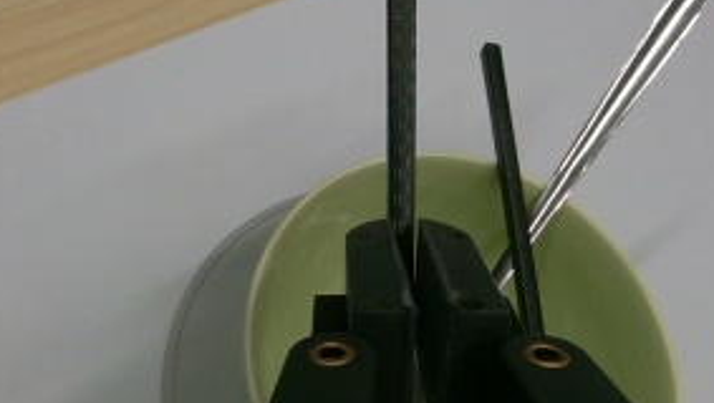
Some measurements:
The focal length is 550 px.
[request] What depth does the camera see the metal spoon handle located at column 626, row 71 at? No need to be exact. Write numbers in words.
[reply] one hundred seventy-three millimetres
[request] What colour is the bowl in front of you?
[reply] The bowl is light green.
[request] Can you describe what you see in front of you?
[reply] A bowl sits on a pale grey-white surface, partly overlapping a flat, round grey item beneath or behind it. A shiny metal handle and a thin dark stick lean out of the bowl, and another dark, textured stick stands upright at my black gripper jaws. A strip of light wood shows in the upper left corner.
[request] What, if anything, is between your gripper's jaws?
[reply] A thin, dark, textured stick
